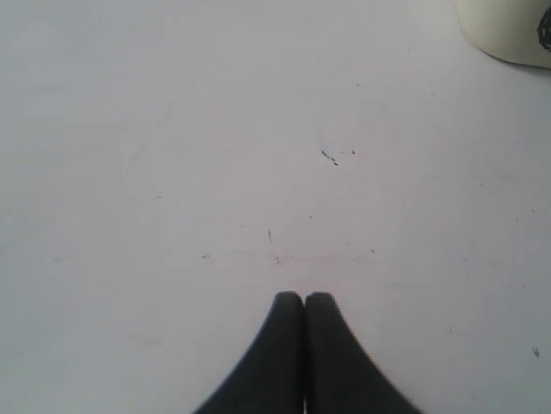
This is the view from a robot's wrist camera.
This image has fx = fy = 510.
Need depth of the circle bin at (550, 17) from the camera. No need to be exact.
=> About 39 cm.
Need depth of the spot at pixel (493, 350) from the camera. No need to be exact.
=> About 26 cm.
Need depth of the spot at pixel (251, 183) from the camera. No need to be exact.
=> About 33 cm.
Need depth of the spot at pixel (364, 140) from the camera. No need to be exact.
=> About 36 cm.
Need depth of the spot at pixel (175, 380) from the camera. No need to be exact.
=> About 23 cm.
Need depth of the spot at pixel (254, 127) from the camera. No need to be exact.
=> About 36 cm.
